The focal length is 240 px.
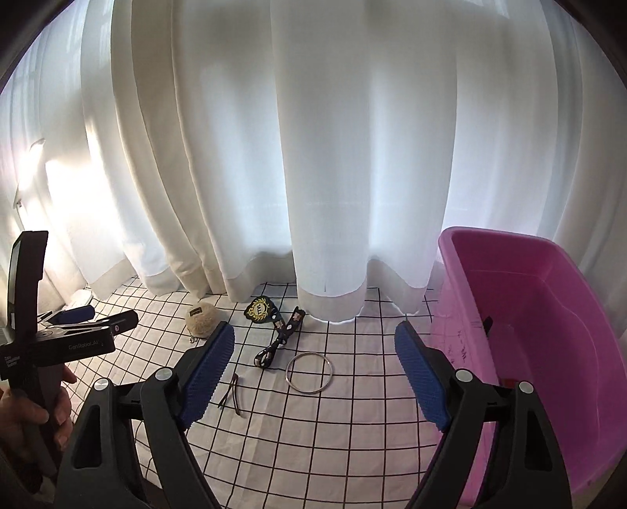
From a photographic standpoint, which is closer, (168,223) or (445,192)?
(445,192)

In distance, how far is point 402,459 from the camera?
226 millimetres

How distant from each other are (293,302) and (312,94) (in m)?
0.360

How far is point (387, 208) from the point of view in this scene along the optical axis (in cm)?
36.2

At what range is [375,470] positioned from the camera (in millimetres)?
221

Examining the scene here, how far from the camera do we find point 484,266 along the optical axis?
0.299 meters

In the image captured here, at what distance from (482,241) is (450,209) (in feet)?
0.251

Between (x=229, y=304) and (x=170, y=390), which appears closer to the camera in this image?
(x=170, y=390)

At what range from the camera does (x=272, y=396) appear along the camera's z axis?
1.047 feet

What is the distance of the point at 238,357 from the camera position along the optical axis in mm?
375

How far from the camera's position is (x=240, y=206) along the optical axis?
1.304ft

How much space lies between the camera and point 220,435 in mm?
267

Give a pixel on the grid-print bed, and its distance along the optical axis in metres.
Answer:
(313, 438), 0.267 metres

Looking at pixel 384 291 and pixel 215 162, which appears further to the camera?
pixel 384 291

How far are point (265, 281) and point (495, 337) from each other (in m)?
0.481

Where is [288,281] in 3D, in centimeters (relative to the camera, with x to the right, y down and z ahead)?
(-5.6, 3.0, 51.2)

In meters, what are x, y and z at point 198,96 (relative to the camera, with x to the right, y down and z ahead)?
(-0.161, -0.235, 0.242)

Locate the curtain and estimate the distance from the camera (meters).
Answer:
(333, 156), 0.247 meters

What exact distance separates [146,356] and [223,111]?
0.464m

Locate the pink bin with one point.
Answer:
(549, 320)
